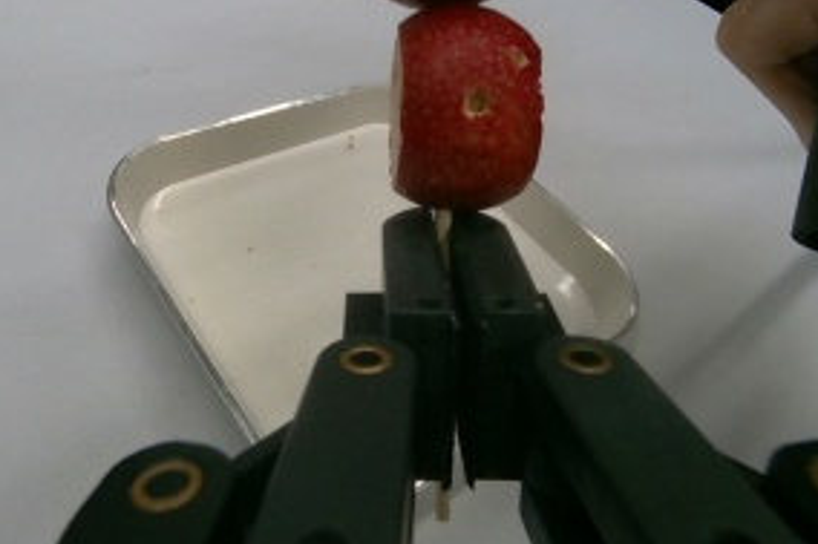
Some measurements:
1. Which is it for the red cored fruit seen at <465, 73> to reach the small metal tray seen at <254, 200>: farther from the camera, or closer to it?
farther
2. Does the red cored fruit seen at <465, 73> measure under 10 millimetres across? Yes or no?
no
3. If the red cored fruit seen at <465, 73> were slid to the small metal tray seen at <254, 200>, which way would it move in the image, down or up?
down
4. What horizontal direction, left or right, takes the small metal tray seen at <254, 200> to the red cored fruit seen at <465, 73> in this picture?
right
